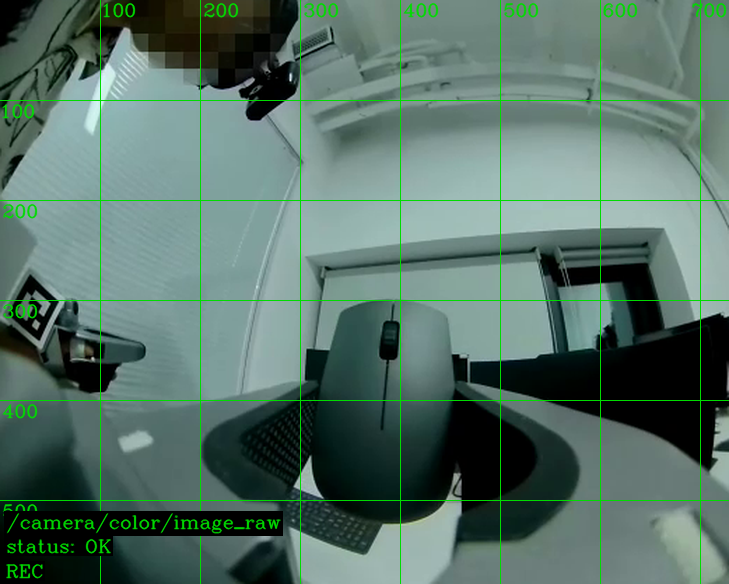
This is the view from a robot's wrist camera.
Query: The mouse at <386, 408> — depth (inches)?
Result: 3.6 inches.
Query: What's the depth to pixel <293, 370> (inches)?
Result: 43.8 inches.
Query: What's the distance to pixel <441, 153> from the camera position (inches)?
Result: 45.9 inches.
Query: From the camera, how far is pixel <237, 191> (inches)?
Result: 33.3 inches.
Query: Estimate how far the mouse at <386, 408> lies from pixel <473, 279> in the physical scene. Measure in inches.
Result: 41.3 inches.
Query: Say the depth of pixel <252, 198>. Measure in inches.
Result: 36.6 inches.
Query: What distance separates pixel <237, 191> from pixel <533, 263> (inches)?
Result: 58.3 inches.
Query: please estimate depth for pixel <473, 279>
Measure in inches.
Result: 38.7 inches.
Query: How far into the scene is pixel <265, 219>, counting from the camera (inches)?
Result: 39.9 inches.
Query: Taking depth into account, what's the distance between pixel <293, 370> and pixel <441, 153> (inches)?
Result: 62.9 inches.
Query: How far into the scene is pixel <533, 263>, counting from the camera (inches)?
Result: 34.5 inches.
